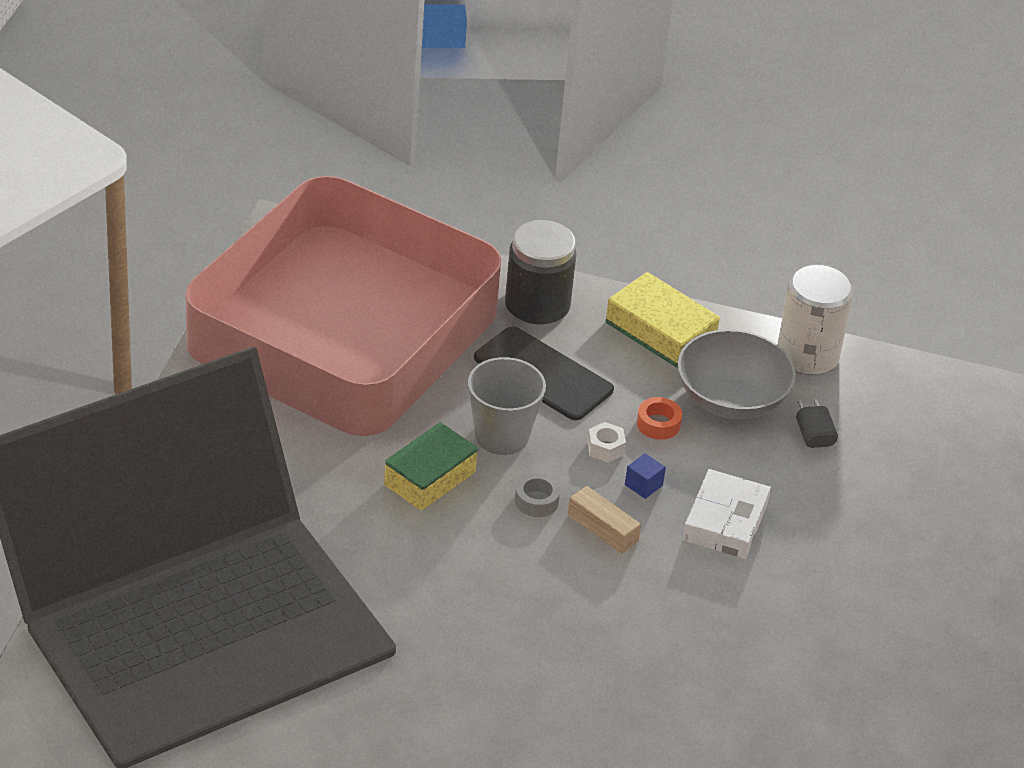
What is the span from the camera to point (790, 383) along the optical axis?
2945 millimetres

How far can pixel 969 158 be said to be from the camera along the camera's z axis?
4697mm

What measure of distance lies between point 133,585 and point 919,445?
896 millimetres

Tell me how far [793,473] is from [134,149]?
6.496 feet

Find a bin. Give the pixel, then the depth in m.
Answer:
(345, 302), 3.047 m

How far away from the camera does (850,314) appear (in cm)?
435.5

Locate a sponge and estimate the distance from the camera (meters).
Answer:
(658, 317), 3.014 meters

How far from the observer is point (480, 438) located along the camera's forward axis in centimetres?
287.8

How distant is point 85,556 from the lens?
265.8cm

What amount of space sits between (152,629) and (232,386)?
0.873 ft

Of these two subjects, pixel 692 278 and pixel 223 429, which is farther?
pixel 692 278

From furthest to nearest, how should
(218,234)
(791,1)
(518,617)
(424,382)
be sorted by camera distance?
(791,1), (218,234), (424,382), (518,617)

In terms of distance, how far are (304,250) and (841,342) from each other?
64.5cm

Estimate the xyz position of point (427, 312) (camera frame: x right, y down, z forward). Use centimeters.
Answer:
(-9.8, -8.3, 304.5)

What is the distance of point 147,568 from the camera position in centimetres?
269.4

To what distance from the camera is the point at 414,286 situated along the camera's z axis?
3077 millimetres

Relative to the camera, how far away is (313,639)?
264.8 cm

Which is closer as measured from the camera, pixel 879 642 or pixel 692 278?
pixel 879 642

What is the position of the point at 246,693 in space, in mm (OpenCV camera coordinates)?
(-263, 307, 2589)
